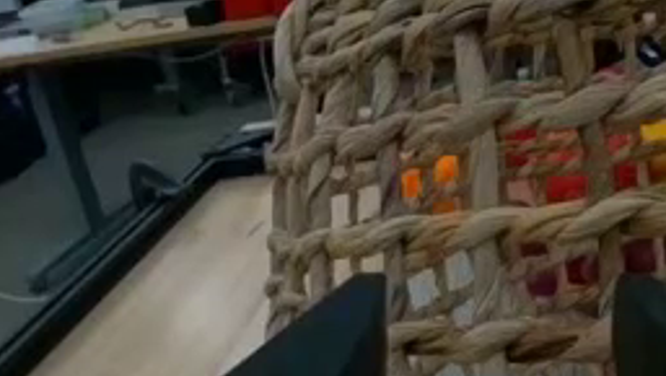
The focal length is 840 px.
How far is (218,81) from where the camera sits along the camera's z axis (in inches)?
179.68

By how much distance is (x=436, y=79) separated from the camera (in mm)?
168

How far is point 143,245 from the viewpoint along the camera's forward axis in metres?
0.681

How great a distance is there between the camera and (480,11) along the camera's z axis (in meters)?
0.155

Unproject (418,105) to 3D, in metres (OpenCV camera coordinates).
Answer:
(0.018, -0.017, 0.168)

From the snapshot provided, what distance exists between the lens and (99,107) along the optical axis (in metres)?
4.688

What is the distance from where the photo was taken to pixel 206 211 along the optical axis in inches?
29.26

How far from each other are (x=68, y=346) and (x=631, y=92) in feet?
1.614

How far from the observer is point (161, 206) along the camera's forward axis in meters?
0.735

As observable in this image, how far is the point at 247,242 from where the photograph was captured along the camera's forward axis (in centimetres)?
66.1

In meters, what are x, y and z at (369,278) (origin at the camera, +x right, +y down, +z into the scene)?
(0.005, 0.011, 0.104)

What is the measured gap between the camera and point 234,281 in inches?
23.57

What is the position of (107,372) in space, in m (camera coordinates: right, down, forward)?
(-0.130, 0.108, 0.516)
